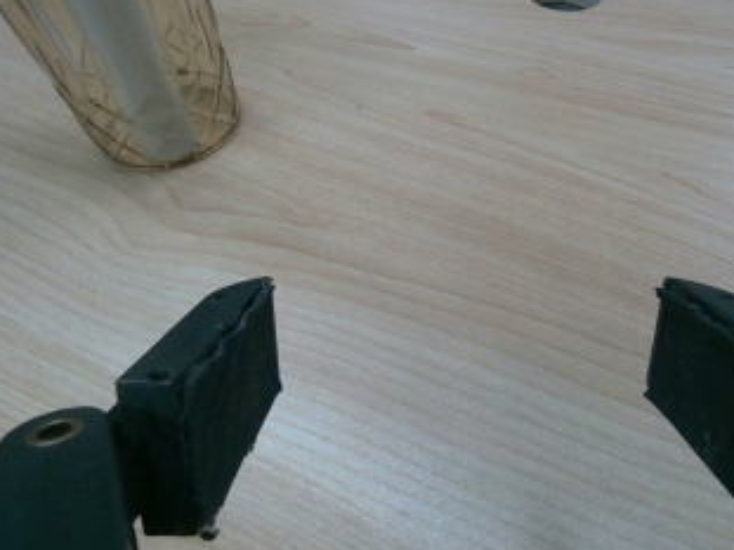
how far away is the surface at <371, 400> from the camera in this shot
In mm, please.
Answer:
170 mm
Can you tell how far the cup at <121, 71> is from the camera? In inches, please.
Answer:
8.4 in
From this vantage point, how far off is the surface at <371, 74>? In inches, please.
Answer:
11.3 in
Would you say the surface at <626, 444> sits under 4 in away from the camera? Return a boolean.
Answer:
false
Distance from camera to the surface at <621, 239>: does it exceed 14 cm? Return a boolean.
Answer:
true
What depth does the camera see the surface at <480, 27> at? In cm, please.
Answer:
30.7 cm
